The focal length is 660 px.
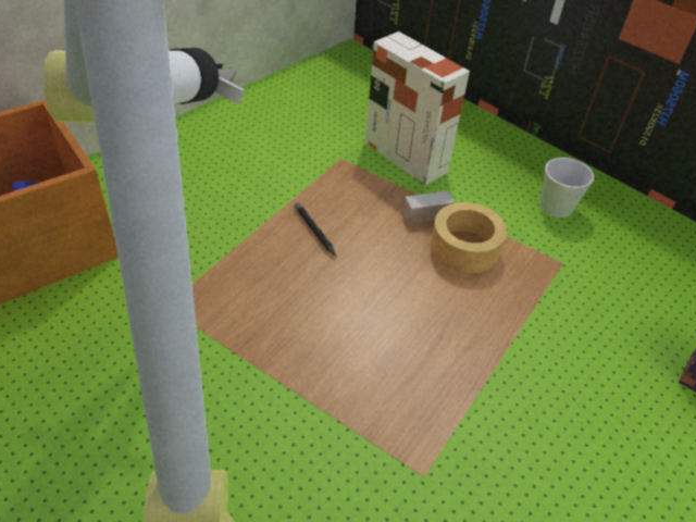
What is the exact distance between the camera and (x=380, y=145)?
1.207 meters

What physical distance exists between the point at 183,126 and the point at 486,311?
672 millimetres

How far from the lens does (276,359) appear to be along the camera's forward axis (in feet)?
2.912

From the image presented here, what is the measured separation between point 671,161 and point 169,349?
3.197 ft

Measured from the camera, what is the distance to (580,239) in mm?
1088

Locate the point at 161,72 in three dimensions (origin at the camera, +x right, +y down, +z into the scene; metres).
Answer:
(-0.109, -0.110, 0.381)

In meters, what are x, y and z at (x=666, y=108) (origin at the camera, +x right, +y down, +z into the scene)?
(0.525, -0.253, 1.096)

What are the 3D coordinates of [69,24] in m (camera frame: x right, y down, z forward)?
(-0.186, -0.158, 0.434)

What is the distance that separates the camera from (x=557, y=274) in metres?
1.030

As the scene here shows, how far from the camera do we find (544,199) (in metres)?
1.117

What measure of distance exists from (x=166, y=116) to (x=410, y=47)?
30.17 inches

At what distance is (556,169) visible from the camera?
3.683ft

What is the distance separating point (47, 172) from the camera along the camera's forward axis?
1052 millimetres

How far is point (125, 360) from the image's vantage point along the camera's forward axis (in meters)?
0.873

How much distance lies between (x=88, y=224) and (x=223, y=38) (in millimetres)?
505

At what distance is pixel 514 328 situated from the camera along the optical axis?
3.113 feet

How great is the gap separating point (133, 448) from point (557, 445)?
522 mm
